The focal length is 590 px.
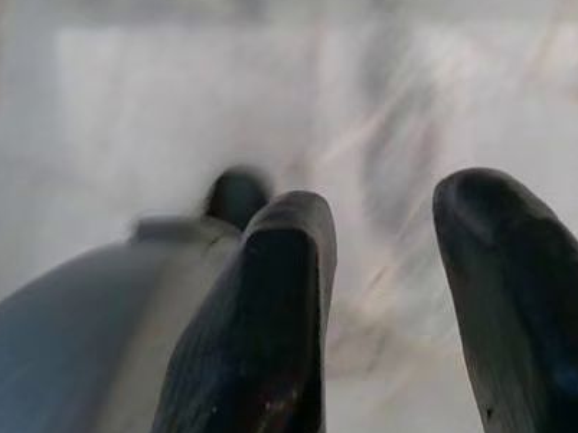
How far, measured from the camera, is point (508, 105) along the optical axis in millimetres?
637

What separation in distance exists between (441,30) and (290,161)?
0.709 feet

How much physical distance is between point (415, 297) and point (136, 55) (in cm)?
39.8

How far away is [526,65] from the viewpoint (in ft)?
2.061

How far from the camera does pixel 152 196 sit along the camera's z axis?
625mm

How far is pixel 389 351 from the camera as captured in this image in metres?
0.656

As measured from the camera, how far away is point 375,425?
66.6cm

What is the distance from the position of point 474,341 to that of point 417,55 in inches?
22.88

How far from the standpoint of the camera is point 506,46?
2.041 ft

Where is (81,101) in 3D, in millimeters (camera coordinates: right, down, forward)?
(-218, -122, 605)

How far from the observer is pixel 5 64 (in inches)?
23.08

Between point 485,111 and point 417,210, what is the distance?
0.437 feet

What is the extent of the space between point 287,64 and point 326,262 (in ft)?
1.829

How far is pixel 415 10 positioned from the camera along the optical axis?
1.998ft

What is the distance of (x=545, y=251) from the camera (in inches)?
2.75

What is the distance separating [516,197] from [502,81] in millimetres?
604

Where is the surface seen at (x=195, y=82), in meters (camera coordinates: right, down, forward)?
(-0.100, -0.143, 0.612)

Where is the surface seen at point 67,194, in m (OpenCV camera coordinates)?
(-0.235, -0.024, 0.618)
